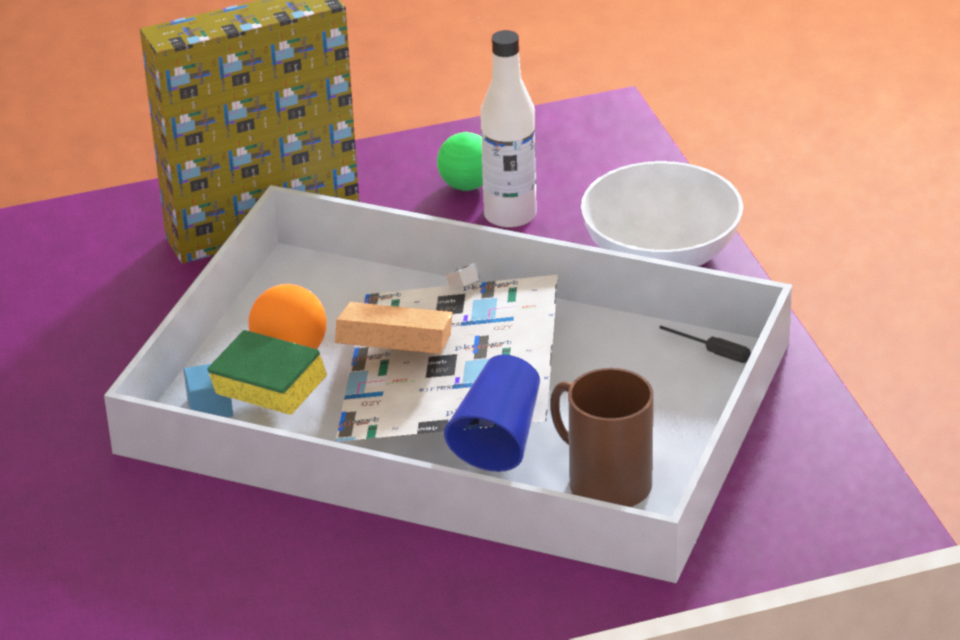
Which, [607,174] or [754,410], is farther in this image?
[607,174]

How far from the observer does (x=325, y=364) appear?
2.77 meters

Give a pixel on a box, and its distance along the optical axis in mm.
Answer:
[247,113], 2855 mm

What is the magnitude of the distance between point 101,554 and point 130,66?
2.30 m

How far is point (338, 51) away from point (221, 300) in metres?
0.30

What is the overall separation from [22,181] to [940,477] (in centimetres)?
165.4

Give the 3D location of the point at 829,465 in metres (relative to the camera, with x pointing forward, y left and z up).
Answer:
(2.613, -0.349, -0.145)

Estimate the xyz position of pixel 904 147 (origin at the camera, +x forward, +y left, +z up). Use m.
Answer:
(4.423, -0.718, 0.292)

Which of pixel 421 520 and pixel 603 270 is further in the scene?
pixel 603 270

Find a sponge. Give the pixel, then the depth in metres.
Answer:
(267, 372), 2.619 metres

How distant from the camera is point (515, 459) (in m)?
2.54

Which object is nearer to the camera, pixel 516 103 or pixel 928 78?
pixel 516 103

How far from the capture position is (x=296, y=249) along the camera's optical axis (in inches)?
115.74

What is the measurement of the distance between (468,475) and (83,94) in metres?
2.32

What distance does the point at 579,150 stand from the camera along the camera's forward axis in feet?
10.14

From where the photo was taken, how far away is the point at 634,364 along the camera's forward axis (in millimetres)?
2751

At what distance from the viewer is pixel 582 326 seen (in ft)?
9.21

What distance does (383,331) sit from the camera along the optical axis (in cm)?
264.1

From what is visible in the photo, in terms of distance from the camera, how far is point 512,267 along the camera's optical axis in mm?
2848
